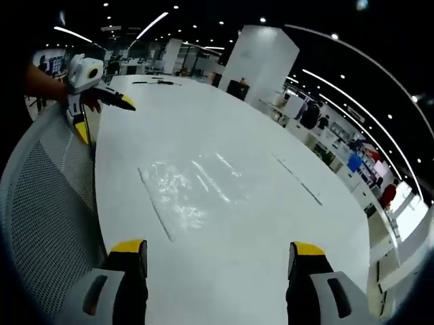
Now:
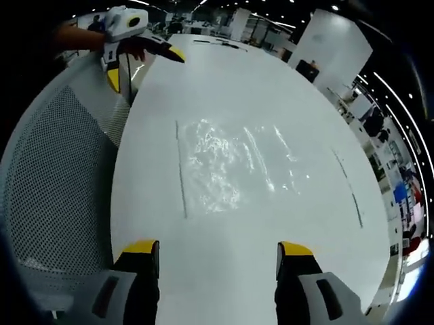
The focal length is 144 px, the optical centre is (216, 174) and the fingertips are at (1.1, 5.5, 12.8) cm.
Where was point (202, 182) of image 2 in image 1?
[174, 212]
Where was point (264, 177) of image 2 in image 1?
[220, 194]
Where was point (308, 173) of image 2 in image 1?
[257, 181]
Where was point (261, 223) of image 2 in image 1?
[230, 230]
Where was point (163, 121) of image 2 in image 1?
[127, 169]
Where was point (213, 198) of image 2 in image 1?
[187, 222]
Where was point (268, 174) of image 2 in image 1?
[222, 192]
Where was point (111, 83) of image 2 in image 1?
[80, 136]
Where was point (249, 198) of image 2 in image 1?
[214, 214]
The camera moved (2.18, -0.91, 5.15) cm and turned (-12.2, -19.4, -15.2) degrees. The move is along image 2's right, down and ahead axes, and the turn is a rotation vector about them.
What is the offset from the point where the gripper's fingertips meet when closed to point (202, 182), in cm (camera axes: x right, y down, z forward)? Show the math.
Same point in image 1: (174, 212)
Lens distortion: too large to triangulate
Depth ≈ 20.3 cm
Right of the camera = (x - centre x) * depth / focal length = (202 - 216) * 20.3 / 144 = -2.0 cm
Down from the camera = (y - centre y) * depth / focal length = (182 - 174) * 20.3 / 144 = 1.1 cm
Offset = (right, down, depth) - fingertips = (-2.0, 1.1, 20.3) - (1.1, 5.5, 12.8) = (-3.1, -4.4, 7.5) cm
Between the fingers? no
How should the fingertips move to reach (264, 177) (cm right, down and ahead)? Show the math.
Same point in image 1: (220, 194)
Lens distortion: small
Without the rotation = (220, 194) rotated by (12.2, 19.4, 15.2) degrees = (269, 171)
Shift in y = 171 - 177 = -6 px, too small to triangulate
Depth ≈ 23.5 cm
Right of the camera ≈ 8.2 cm
Down from the camera ≈ 0.5 cm
Offset = (right, down, depth) - fingertips = (8.2, 0.5, 23.5) - (1.1, 5.5, 12.8) = (7.1, -5.0, 10.7) cm
Between the fingers? no
